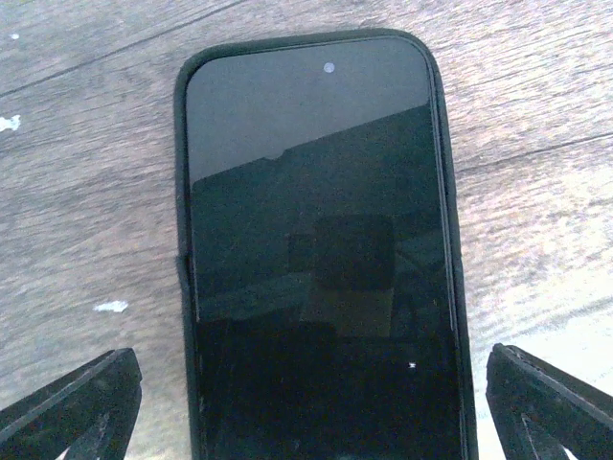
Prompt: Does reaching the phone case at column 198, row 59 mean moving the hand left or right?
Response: left

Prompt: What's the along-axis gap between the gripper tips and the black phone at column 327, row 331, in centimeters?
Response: 0.9

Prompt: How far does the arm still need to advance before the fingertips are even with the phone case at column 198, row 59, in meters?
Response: 0.045

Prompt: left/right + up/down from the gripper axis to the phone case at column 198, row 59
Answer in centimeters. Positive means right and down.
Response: -3.2, -7.2

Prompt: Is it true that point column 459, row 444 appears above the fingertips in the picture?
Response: no

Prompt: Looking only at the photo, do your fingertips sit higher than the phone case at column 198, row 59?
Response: no

